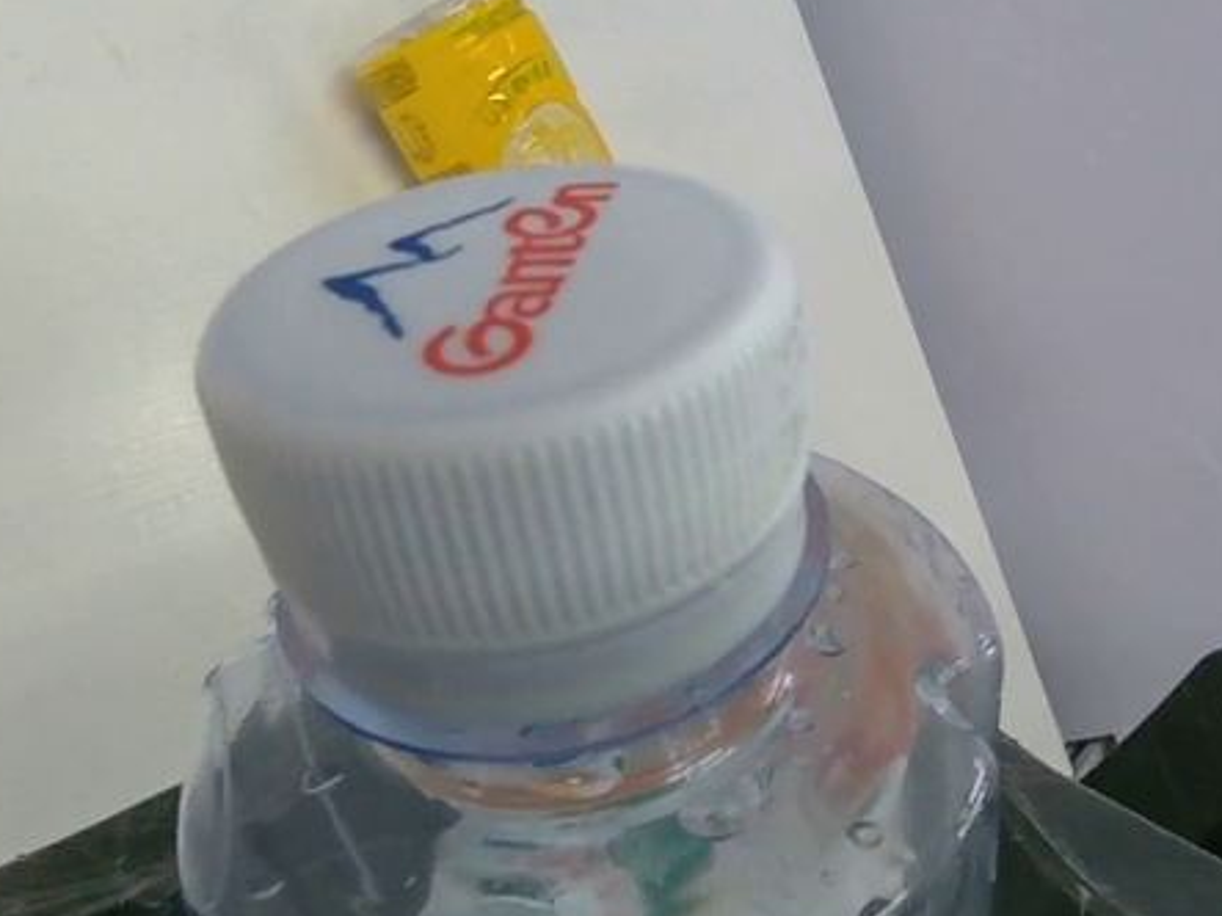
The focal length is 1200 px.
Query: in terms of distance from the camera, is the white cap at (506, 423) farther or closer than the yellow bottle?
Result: Closer
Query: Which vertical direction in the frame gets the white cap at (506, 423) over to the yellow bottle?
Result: Up
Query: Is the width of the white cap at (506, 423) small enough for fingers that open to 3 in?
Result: Yes
